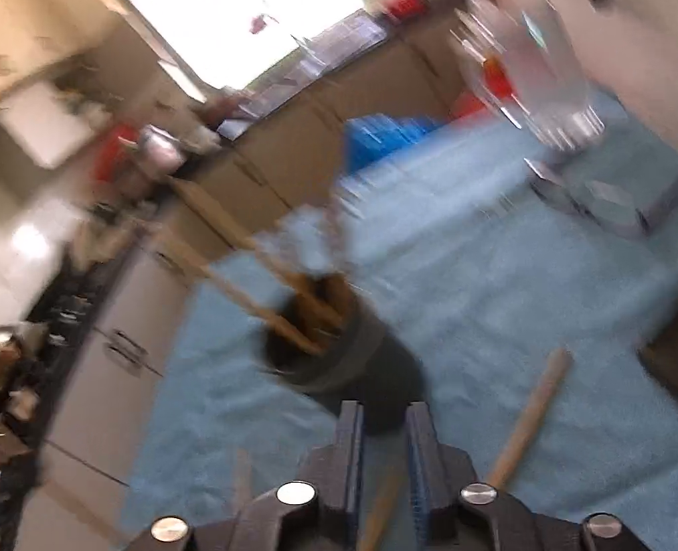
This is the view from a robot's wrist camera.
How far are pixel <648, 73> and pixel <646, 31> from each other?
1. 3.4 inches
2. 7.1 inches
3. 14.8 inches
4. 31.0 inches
1
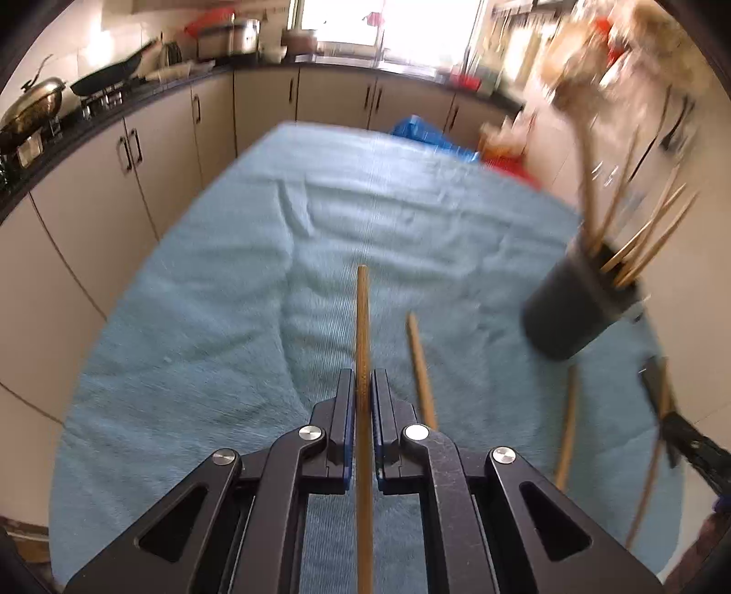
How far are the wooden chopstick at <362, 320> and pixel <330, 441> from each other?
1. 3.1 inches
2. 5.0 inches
1
